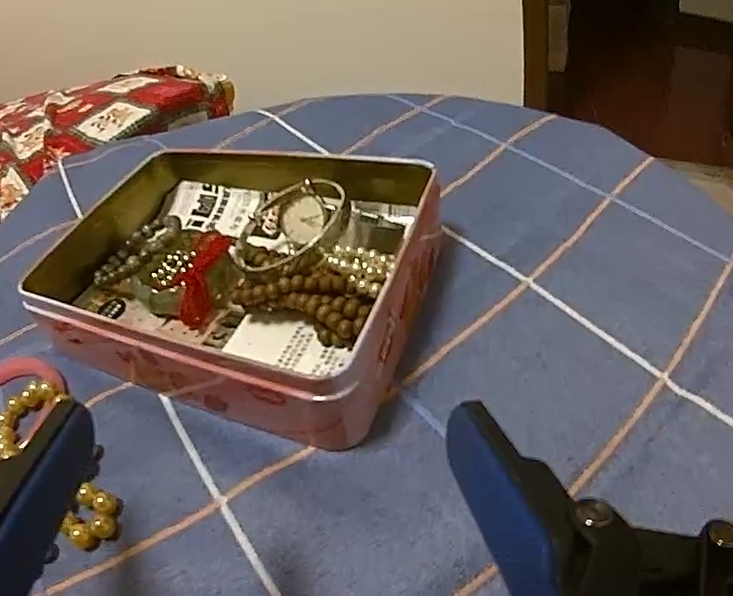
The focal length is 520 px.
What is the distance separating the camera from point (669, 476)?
0.568 feet

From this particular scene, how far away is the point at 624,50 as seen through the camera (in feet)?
6.97

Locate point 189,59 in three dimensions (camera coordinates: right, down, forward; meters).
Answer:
(-0.542, -0.769, 1.450)

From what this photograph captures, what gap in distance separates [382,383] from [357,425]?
0.02 m

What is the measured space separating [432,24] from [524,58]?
272 millimetres

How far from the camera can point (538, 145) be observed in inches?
13.43

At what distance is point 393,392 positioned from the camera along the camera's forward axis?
0.737ft

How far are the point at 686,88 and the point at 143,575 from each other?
245.0cm

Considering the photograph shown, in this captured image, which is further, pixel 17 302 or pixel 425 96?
pixel 425 96

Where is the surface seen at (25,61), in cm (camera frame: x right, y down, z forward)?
(-128.5, -92.5, 151.4)

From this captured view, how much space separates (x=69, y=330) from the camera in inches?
8.92

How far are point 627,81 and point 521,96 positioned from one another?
3.015 ft

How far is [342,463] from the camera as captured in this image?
20.1 cm

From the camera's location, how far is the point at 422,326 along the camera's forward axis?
25.0 cm

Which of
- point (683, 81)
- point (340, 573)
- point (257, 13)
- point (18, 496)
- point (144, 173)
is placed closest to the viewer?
point (18, 496)

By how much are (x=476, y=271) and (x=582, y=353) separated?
75 millimetres

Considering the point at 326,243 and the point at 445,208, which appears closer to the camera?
the point at 326,243

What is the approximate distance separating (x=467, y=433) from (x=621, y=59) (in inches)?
100.94

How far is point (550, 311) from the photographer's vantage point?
245 mm

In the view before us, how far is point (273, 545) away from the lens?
0.581 feet

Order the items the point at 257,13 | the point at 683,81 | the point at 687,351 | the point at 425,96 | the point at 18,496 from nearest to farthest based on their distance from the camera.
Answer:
the point at 18,496, the point at 687,351, the point at 425,96, the point at 257,13, the point at 683,81

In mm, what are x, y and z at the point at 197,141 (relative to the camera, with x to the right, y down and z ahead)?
(-141, -134, 407)

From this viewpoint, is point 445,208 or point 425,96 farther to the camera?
point 425,96
